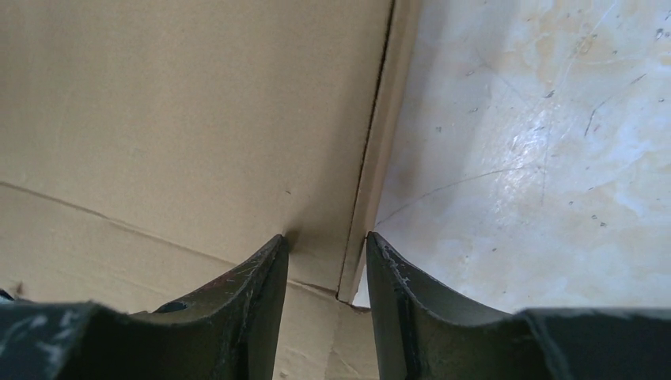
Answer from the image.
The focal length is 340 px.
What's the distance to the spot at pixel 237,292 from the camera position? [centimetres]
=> Its depth is about 8.3 centimeters.
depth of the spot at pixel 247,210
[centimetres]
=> Close to 16.4 centimeters.
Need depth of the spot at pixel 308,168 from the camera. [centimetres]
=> Roughly 15.6 centimeters.
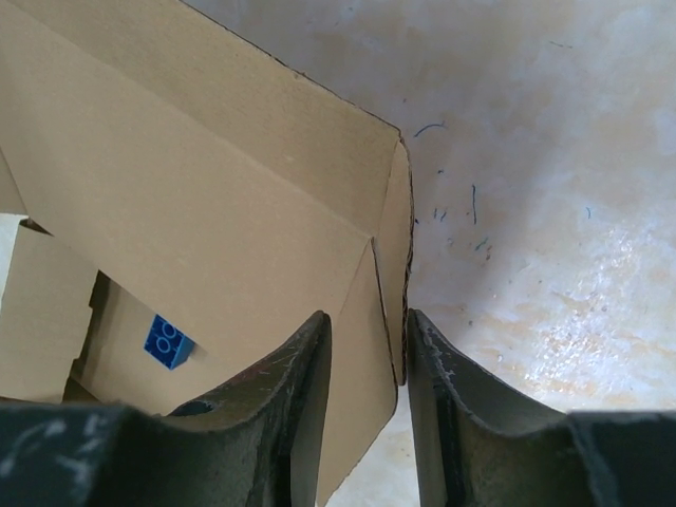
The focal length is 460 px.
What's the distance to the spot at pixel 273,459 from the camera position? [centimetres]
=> Its depth is about 6.9 centimeters.
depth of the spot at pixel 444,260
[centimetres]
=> Close to 29.5 centimeters.
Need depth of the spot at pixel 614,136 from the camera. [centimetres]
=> Roughly 23.9 centimeters.
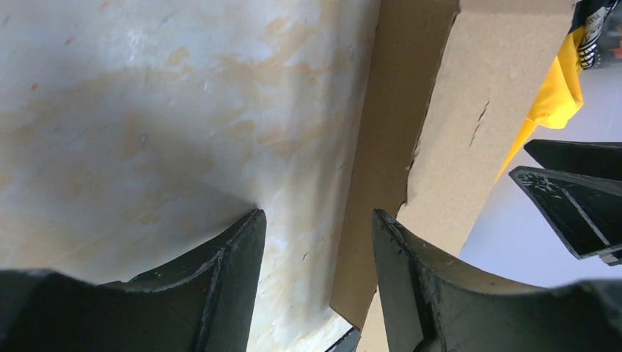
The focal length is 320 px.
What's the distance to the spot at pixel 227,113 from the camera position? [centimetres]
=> Its depth is about 11.4 centimeters.
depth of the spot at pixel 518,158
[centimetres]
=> Close to 68.1 centimeters.
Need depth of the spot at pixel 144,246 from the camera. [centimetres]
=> Roughly 11.0 centimeters.
